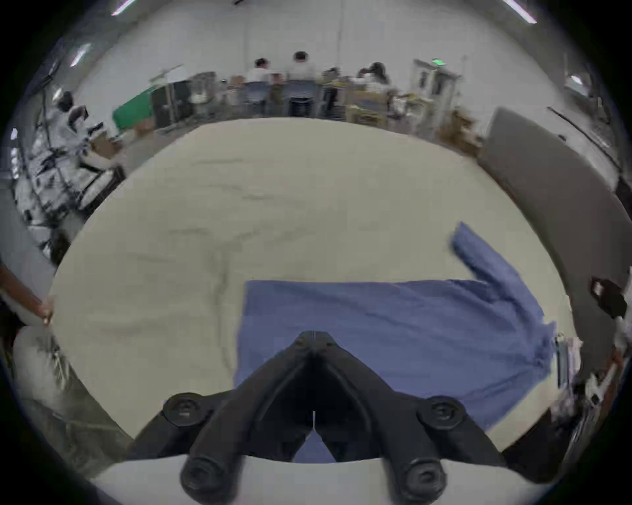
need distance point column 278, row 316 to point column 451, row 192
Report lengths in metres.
0.613 m
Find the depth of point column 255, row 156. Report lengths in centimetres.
53.7 cm
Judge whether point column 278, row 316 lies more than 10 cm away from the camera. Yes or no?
Yes
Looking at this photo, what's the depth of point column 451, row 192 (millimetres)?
482 mm
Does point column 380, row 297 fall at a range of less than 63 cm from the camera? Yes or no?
Yes
